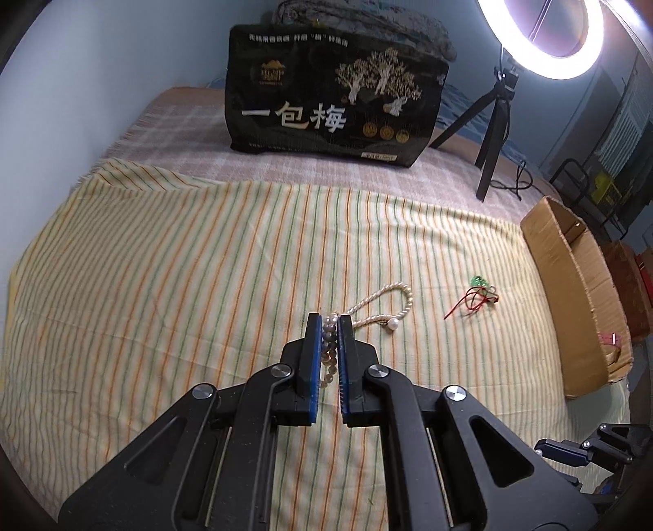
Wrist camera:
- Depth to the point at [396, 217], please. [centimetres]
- ~23.5 centimetres
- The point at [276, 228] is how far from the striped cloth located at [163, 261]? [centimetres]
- ~9.4 centimetres
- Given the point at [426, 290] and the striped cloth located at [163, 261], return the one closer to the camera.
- the striped cloth located at [163, 261]
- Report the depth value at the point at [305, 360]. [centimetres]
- ~8.3 centimetres
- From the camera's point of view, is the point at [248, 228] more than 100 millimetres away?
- yes
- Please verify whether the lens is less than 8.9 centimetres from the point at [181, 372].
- no
